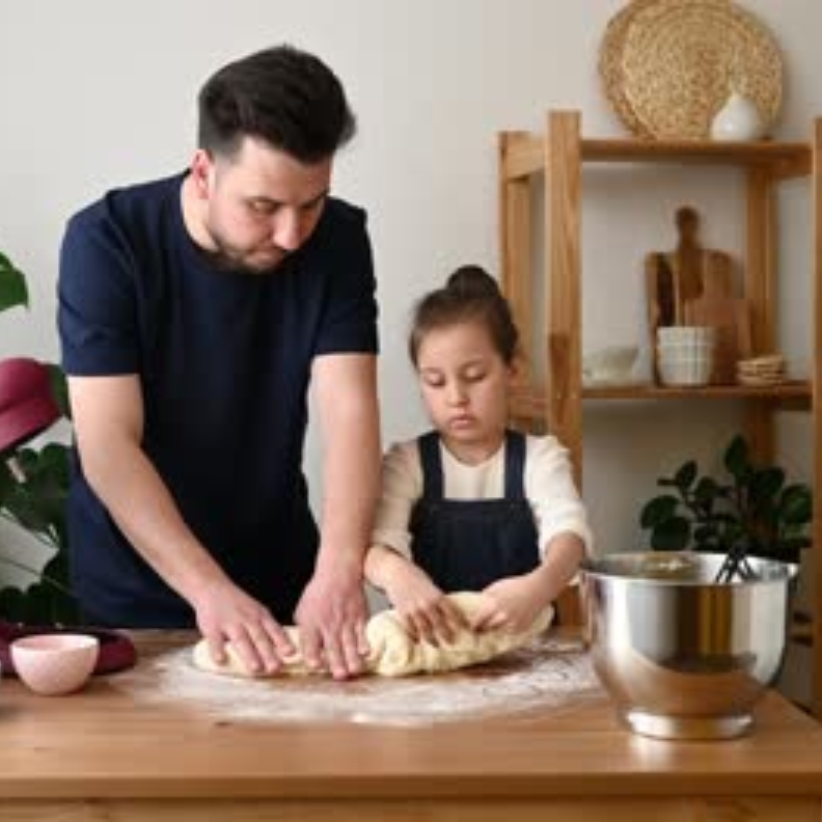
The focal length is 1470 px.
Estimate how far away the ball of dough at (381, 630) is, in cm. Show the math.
Edge pixels: (215, 673), (553, 609)
Physical size ≈ 35.6 cm
Size in pixels = √((553 - 215)² + (673 - 609)²) = 344 px
Distance from the camera = focal length · physical size / size in pixels = 1470 · 35.6 / 344 = 152.1 cm
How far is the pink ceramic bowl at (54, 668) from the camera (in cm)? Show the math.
Edge pixels: (10, 657), (98, 657)
Physical size ≈ 8.5 cm
Size in pixels = 98 - 10 = 88 px
Distance from the camera = focal length · physical size / size in pixels = 1470 · 8.5 / 88 = 142.0 cm
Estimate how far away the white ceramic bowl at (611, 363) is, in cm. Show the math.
Edge pixels: (582, 370), (637, 361)
Physical size ≈ 11.1 cm
Size in pixels = √((637 - 582)² + (370 - 361)²) = 56 px
Distance from the camera = focal length · physical size / size in pixels = 1470 · 11.1 / 56 = 291.4 cm
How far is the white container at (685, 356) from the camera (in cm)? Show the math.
Edge pixels: (685, 325), (685, 387)
Physical size ≈ 12.1 cm
Size in pixels = 387 - 325 = 62 px
Distance from the camera = focal length · physical size / size in pixels = 1470 · 12.1 / 62 = 286.9 cm
